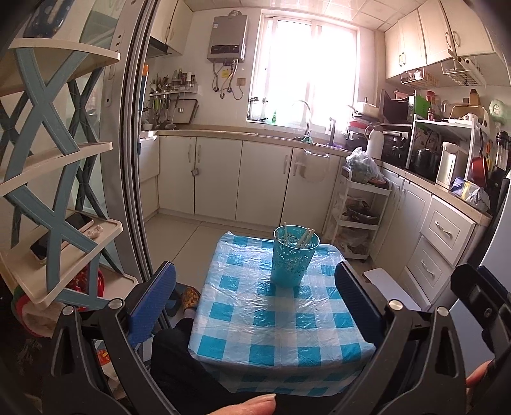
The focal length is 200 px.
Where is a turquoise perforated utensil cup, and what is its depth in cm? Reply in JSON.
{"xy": [294, 259], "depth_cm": 51.4}
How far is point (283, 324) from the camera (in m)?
0.434
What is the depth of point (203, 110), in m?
1.806
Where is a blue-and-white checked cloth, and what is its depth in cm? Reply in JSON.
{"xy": [278, 328], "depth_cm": 42.0}
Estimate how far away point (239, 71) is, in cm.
162.8
